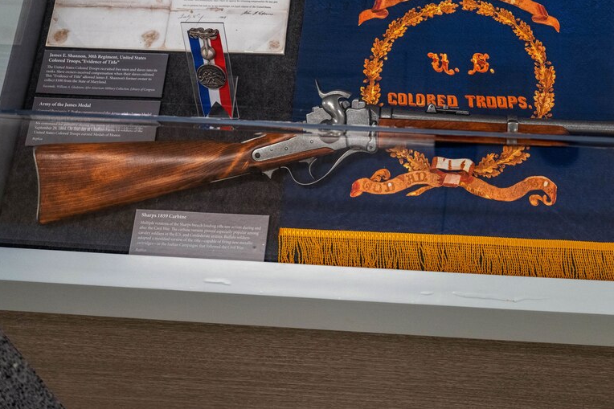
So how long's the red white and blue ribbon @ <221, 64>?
It's 0.4 feet long.
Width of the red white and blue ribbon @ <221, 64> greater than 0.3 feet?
No.
